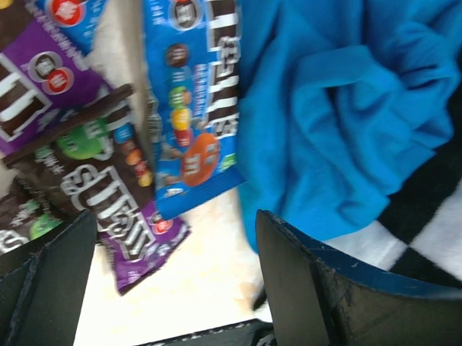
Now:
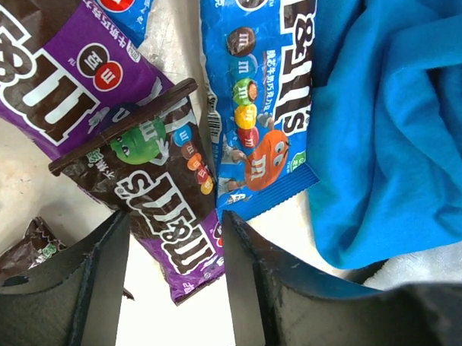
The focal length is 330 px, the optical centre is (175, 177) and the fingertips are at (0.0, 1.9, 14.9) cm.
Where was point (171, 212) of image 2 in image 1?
[114, 204]
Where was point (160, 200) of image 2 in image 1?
[104, 192]
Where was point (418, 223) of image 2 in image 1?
[325, 215]
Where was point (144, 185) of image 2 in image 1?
[88, 178]
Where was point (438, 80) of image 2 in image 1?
[334, 98]
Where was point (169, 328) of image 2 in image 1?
[114, 319]
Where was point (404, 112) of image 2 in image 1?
[308, 122]
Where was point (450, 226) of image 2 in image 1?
[349, 217]
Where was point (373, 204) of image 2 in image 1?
[289, 199]
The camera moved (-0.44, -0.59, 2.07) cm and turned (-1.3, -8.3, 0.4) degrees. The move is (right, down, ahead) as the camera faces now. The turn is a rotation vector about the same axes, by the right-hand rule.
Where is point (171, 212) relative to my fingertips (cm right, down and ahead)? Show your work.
In image 1: (114, 204)
Lens distortion: small
Corrected for the turn = (114, 204) rotated by (1.3, 8.3, -0.4) degrees = (163, 196)
Shift in y = 196 - 212 = -16 px
Pixels from centre = 196 - 177 = 19 px
Depth = (focal length * move down - pixels from centre * move ahead) / shift = (330 * (-0.59) - 19 * 2.07) / (-16) = (-194.7 - 39.33) / (-16) = -234.03 / (-16) = 14.6 cm
Right of the camera = (x - centre x) * depth / focal length = (171 - 175) * 14.6 / 330 = -0.2 cm
Down from the camera = (y - centre y) * depth / focal length = (212 - 177) * 14.6 / 330 = 1.5 cm
Offset = (right, down, depth) - fingertips = (-0.2, 1.5, 14.6) - (0.0, 1.9, 14.9) = (-0.2, -0.4, -0.3) cm
Between the fingers? yes
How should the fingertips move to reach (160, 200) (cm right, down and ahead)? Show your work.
In image 1: (104, 192)
Lens distortion: small, but the point shifts too little to triangulate reliably
Depth by eye: about 14.1 cm
Right of the camera = (x - centre x) * depth / focal length = (160 - 175) * 14.1 / 330 = -0.6 cm
Down from the camera = (y - centre y) * depth / focal length = (200 - 177) * 14.1 / 330 = 1.0 cm
Offset = (right, down, depth) - fingertips = (-0.6, 1.0, 14.1) - (0.0, 1.9, 14.9) = (-0.6, -0.9, -0.8) cm
Between the fingers? maybe
